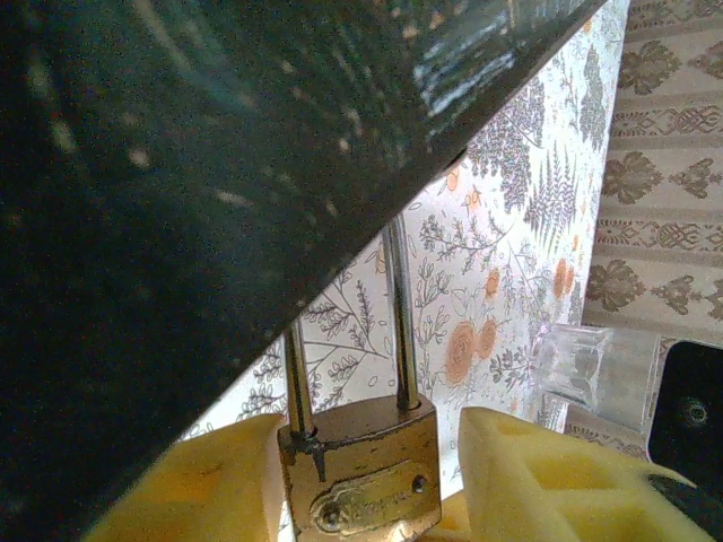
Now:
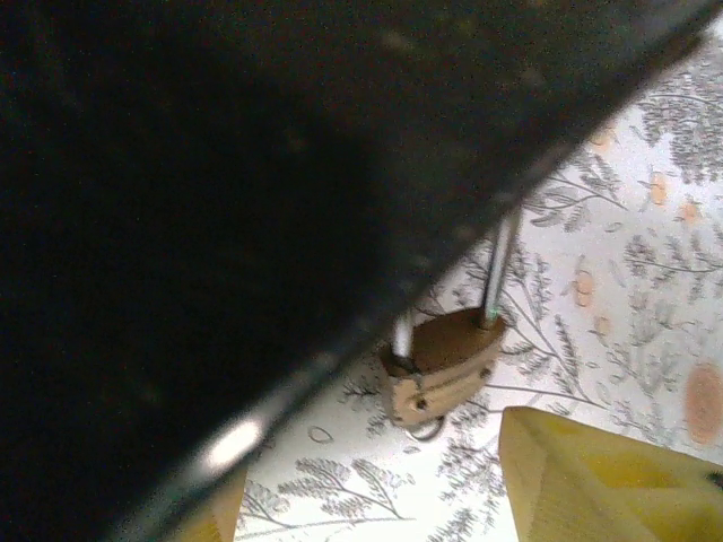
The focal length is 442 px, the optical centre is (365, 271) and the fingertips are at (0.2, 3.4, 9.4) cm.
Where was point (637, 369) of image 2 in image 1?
[416, 326]
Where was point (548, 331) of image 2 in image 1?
[349, 293]
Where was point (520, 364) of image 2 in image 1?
[322, 322]
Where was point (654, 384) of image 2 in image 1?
[427, 338]
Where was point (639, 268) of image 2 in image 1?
[430, 243]
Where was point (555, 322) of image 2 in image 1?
[356, 286]
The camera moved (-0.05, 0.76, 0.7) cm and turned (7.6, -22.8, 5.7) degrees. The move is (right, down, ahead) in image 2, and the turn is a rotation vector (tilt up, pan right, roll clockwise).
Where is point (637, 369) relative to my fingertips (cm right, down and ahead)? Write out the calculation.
Same point in image 1: (416, 326)
Lens distortion: small
Corrected for the turn = (416, 326) rotated by (-7.6, 22.8, -5.7) degrees = (628, 384)
Disparity in y = 384 − 369 = 15 px
Pixels from centre = 384 − 271 = 113 px
Depth = (focal length × move down − pixels from centre × move ahead) ÷ disparity = (442 × 0.76 − 113 × 0.7) ÷ 15 = (335.92 − 79.1) ÷ 15 = 256.82 ÷ 15 = 17.1 cm
Right of the camera ≈ 10.7 cm
Down from the camera ≈ 3.8 cm
From the fingertips = (right, down, depth) − fingertips = (10.7, 3.8, 17.1) − (0.2, 3.4, 9.4) = (10.5, 0.4, 7.7) cm
Is that point where the fingertips would close? no
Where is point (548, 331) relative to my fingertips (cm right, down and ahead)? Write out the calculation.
Same point in image 1: (349, 293)
Lens distortion: small
Corrected for the turn = (349, 293) rotated by (-7.6, 22.8, -5.7) degrees = (539, 349)
Disparity in y = 349 − 331 = 18 px
Pixels from centre = 349 − 271 = 78 px
Depth = (focal length × move down − pixels from centre × move ahead) ÷ disparity = (442 × 0.76 − 78 × 0.7) ÷ 18 = (335.92 − 54.6) ÷ 18 = 281.32 ÷ 18 = 15.6 cm
Right of the camera = (x − centre x) × depth ÷ focal length = (548 − 365) × 15.6 ÷ 442 = 6.5 cm
Down from the camera = (y − centre y) × depth ÷ focal length = (331 − 271) × 15.6 ÷ 442 = 2.1 cm
From the fingertips = (right, down, depth) − fingertips = (6.5, 2.1, 15.6) − (0.2, 3.4, 9.4) = (6.3, -1.3, 6.2) cm
Is that point where the fingertips would close? no
